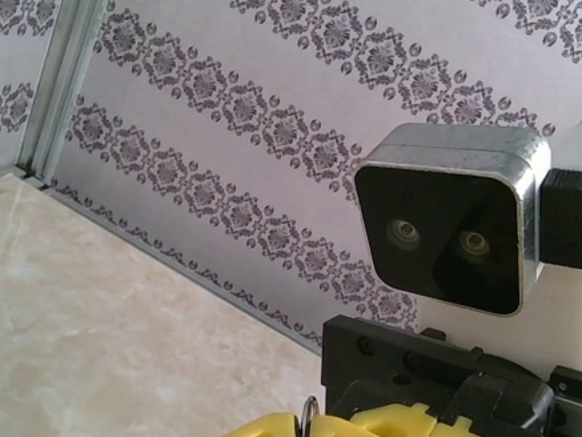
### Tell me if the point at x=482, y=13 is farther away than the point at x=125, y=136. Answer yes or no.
no

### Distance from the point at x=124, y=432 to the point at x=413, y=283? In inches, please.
The vector from the point at x=413, y=283 to the point at x=124, y=432 has a length of 15.0 inches.

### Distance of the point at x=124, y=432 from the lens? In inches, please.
Measured from the camera, the point at x=124, y=432 is 17.2 inches away.

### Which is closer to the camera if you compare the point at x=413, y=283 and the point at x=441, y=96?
Between the point at x=413, y=283 and the point at x=441, y=96, the one that comes first in depth is the point at x=413, y=283.

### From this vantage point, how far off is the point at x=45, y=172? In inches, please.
Along the camera's viewing axis, the point at x=45, y=172 is 29.9 inches out.

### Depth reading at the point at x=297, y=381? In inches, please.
Looking through the camera, the point at x=297, y=381 is about 23.6 inches away.

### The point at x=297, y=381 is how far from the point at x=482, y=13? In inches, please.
The real-world distance between the point at x=482, y=13 and the point at x=297, y=381 is approximately 18.2 inches.

